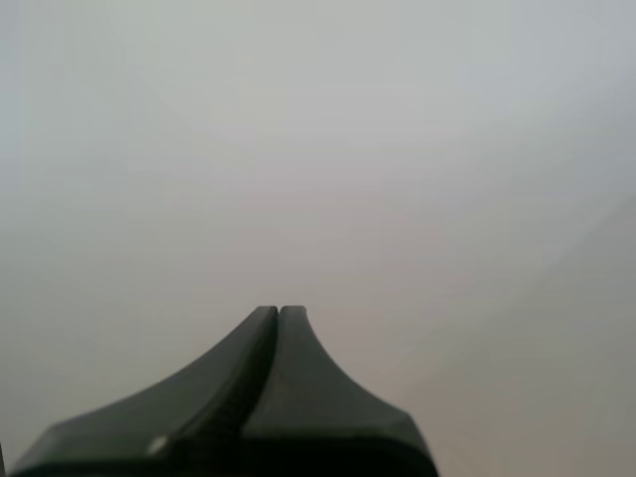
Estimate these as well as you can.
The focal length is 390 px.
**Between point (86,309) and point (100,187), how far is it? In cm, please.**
Around 17.1cm, point to point.

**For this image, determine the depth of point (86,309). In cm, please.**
About 53.1cm.

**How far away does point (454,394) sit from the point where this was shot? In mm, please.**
I'd say 522mm.

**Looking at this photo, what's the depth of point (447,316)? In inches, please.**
Somewhere near 20.3in.

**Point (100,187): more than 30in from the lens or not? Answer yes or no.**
No

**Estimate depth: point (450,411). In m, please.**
Roughly 0.524m from the viewpoint.

